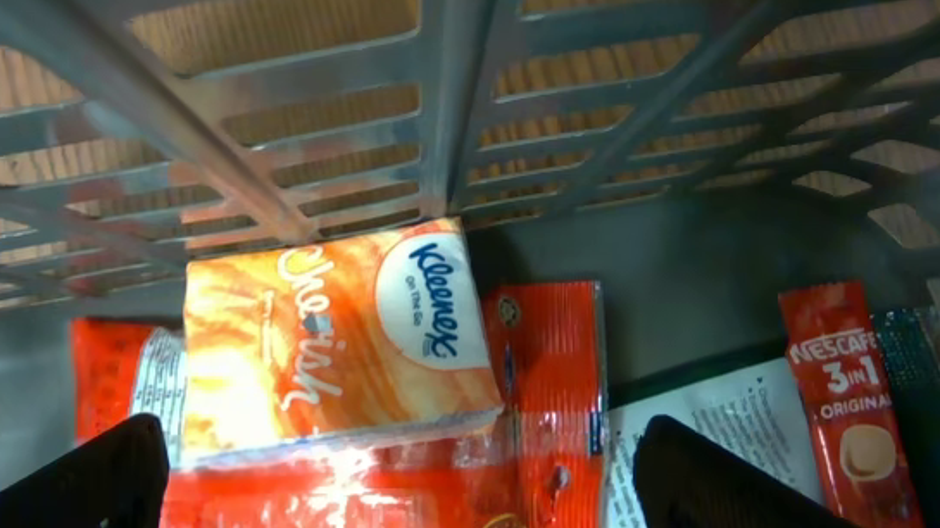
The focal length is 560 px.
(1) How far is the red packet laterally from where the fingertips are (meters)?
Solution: Right 0.045 meters.
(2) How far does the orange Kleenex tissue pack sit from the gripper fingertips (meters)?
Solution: 0.039 meters.
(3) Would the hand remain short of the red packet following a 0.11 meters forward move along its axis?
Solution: No.
